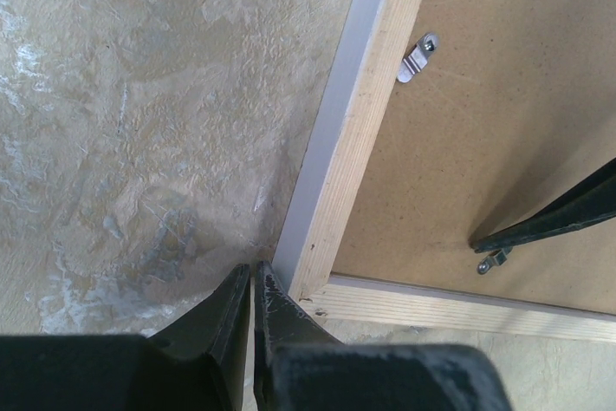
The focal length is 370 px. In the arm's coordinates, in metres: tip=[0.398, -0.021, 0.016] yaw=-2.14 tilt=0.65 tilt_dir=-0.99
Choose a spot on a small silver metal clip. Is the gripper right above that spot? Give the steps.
Small silver metal clip: at (414, 61)
Going straight down, the gripper lands at: (251, 265)
Error right in the image ≈ 0.060 m
Error up in the image ≈ 0.079 m
Image right, in the arm's axes = (cos(yaw), sin(yaw)) = (cos(-2.14), sin(-2.14)) = (-0.539, -0.842)
Image up, in the arm's axes = (-sin(yaw), cos(yaw)) = (0.842, -0.539)
Move = error right · image right + error up · image up = 0.060 · (-0.539, -0.842) + 0.079 · (0.842, -0.539) = (0.034, -0.093) m
Goal = tip + move = (0.398, -0.021) + (0.034, -0.093) = (0.432, -0.114) m
Length of the move = √(0.034² + (-0.093)²) = 0.099 m
Lined up (within 0.02 m)? 0.099 ≥ 0.02, so no
